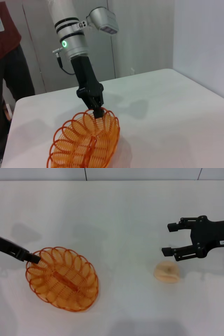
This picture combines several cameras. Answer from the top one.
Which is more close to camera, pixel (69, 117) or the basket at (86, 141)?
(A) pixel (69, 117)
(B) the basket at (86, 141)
B
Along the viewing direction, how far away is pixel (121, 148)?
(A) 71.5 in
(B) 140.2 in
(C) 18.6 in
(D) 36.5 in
C
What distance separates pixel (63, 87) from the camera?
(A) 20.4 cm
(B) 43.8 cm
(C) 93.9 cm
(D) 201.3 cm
D
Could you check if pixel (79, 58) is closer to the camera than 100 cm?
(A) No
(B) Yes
B
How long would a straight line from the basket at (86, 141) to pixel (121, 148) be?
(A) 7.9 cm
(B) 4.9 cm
A
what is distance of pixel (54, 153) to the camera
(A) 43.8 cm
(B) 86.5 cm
A
